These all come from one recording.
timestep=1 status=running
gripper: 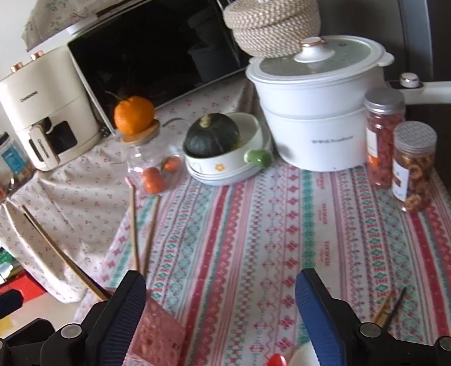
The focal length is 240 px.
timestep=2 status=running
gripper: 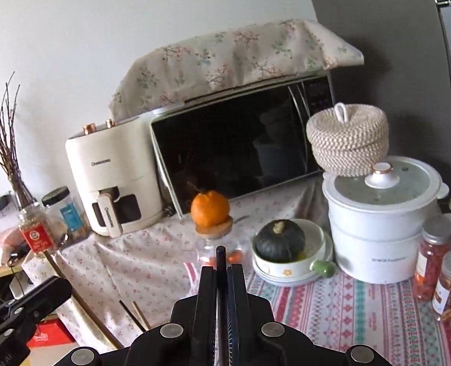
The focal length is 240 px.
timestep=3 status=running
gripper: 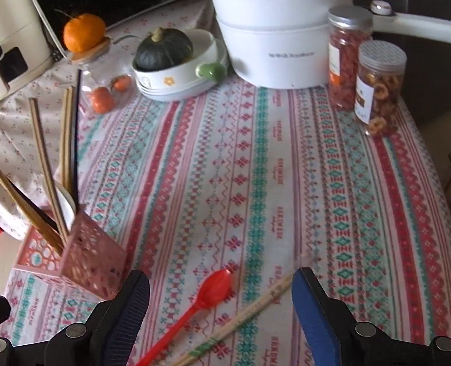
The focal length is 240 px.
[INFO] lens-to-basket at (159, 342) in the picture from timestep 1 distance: 27.2 cm
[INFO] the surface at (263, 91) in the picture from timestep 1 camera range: 42.7 cm
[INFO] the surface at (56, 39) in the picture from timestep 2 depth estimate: 76.6 cm
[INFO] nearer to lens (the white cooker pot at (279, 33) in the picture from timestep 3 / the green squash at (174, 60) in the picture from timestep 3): the white cooker pot
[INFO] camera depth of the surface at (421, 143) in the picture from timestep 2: 60.7 cm
